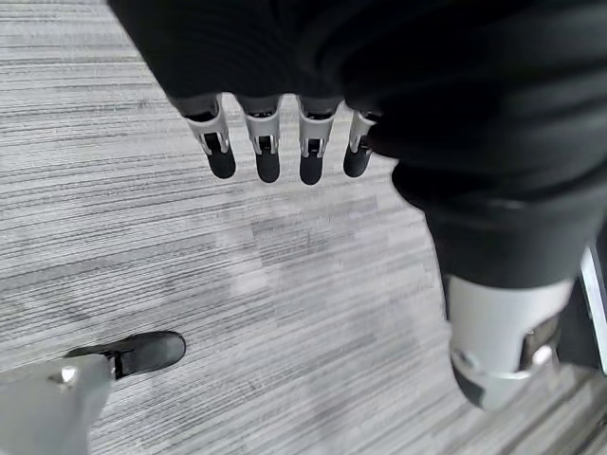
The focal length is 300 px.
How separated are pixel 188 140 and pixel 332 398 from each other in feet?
2.099

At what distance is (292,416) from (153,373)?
296 mm

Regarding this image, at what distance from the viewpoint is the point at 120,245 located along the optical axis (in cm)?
54.1

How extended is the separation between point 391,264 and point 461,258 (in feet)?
2.398

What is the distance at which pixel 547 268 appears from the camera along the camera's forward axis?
63 millimetres

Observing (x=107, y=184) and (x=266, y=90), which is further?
(x=107, y=184)

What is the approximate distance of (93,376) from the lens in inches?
12.36

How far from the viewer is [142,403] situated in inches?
20.85

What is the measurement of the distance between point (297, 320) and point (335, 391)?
0.190 m

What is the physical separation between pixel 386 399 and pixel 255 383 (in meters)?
0.338

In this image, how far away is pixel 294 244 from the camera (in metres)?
0.673

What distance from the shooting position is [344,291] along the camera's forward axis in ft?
2.340

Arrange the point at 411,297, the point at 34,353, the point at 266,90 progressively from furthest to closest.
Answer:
the point at 411,297 → the point at 34,353 → the point at 266,90

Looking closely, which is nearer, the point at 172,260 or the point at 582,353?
the point at 172,260

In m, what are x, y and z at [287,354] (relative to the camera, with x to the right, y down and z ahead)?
(-0.047, 0.239, 0.642)

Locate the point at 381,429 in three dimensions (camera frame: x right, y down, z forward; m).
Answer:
(0.174, 0.448, 0.718)

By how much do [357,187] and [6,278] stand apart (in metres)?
0.700

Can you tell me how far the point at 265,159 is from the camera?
17.6cm

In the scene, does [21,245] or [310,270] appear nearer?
[21,245]

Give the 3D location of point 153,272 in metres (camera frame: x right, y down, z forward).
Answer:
(-0.293, 0.052, 0.556)

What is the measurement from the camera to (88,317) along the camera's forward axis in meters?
0.512

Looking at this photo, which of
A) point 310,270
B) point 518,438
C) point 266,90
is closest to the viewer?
point 266,90

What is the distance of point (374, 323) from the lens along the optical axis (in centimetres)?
73.9
